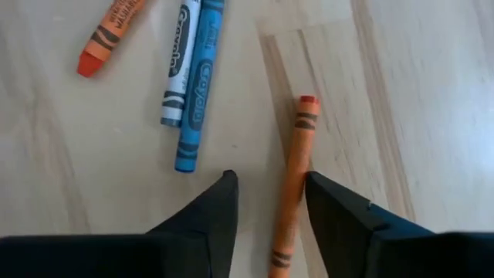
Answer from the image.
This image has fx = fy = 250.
Prompt: If a detector's box slid from the orange crayon @ 112,28 onto the blue crayon @ 213,29 by mistake, did it slide right or left?
A: left
B: right
Response: B: right

Prompt: In standard pixel coordinates, does the blue crayon @ 213,29 have a smaller x-coordinate than the orange crayon @ 112,28?
A: yes
B: no
Response: B: no

